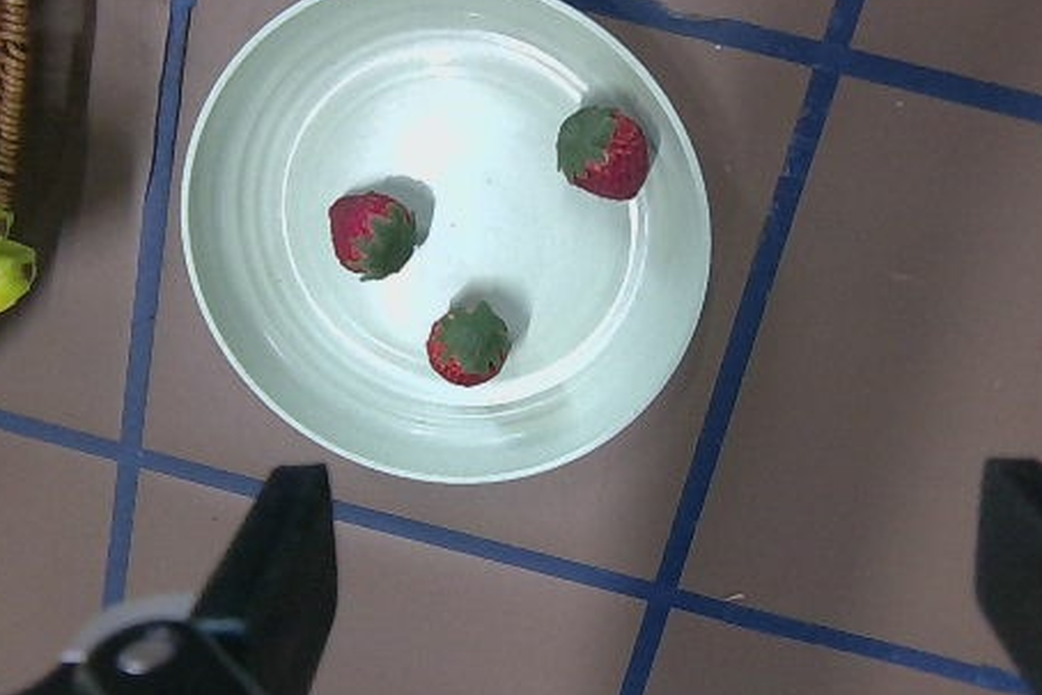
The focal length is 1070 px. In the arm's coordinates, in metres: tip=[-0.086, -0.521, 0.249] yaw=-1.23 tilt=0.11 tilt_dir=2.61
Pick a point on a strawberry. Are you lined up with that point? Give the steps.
Strawberry: at (600, 141)
Where the gripper would land: (680, 154)
Gap right in the image ≈ -0.027 m
Gap up in the image ≈ 0.007 m
Image right, in the arm's axes = (cos(yaw), sin(yaw)) = (cos(-1.23), sin(-1.23)) = (0.334, -0.942)
Image up, in the arm's axes = (-sin(yaw), cos(yaw)) = (0.942, 0.334)
Move = gap right * image right + gap up * image up = -0.027 * (0.334, -0.942) + 0.007 * (0.942, 0.334) = (-0.002, 0.028) m
Goal = tip + move = (-0.086, -0.521) + (-0.002, 0.028) = (-0.088, -0.493) m
Length of the move = sqrt((-0.002)^2 + 0.028^2) = 0.028 m
Lined up (within 0.02 m)? 0.028 >= 0.02, so no
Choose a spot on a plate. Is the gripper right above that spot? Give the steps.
Plate: at (416, 83)
Where the gripper would land: (680, 154)
Gap right in the image ≈ -0.098 m
Gap up in the image ≈ 0.024 m
Image right, in the arm's axes = (cos(yaw), sin(yaw)) = (cos(-1.23), sin(-1.23)) = (0.334, -0.942)
Image up, in the arm's axes = (-sin(yaw), cos(yaw)) = (0.942, 0.334)
Move = gap right * image right + gap up * image up = -0.098 * (0.334, -0.942) + 0.024 * (0.942, 0.334) = (-0.010, 0.100) m
Goal = tip + move = (-0.086, -0.521) + (-0.010, 0.100) = (-0.096, -0.421) m
Length of the move = sqrt((-0.010)^2 + 0.100^2) = 0.100 m
Lined up (within 0.02 m)? 0.100 >= 0.02, so no
